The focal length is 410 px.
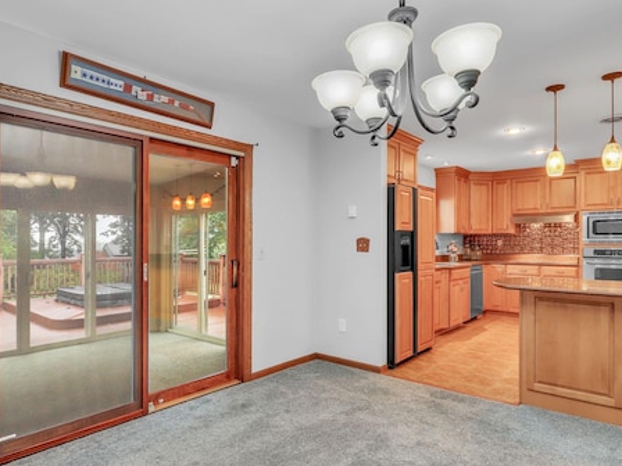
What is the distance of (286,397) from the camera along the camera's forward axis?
336 cm

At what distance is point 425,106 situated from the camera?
11.9 ft

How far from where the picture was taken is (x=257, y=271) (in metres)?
3.88

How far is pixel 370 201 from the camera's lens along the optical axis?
13.8ft

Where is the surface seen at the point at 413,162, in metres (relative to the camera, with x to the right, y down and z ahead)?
(1.16, -0.79, 4.69)

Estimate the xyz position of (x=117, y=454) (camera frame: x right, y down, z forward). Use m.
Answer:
(-1.16, 1.33, 2.47)

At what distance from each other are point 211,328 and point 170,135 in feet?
5.57

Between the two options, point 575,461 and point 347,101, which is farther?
point 575,461

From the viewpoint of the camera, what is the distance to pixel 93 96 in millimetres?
2767

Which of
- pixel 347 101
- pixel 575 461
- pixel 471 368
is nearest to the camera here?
pixel 347 101

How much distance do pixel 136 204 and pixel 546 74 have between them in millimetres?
3170

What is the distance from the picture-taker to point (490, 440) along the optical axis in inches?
103

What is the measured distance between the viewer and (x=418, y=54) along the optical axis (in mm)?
2717

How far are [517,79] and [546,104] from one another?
80 centimetres

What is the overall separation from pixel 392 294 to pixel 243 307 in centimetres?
148

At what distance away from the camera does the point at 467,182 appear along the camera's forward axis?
720 cm

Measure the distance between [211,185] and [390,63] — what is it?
2.40 metres

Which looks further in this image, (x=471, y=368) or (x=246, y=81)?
(x=471, y=368)

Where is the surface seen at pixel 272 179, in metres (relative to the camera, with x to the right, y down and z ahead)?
(-0.37, -0.52, 4.05)

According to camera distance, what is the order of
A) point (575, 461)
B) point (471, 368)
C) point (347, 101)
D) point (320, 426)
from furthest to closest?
point (471, 368) > point (320, 426) > point (575, 461) > point (347, 101)

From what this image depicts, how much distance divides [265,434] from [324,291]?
1.95m

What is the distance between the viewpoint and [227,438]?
2648mm
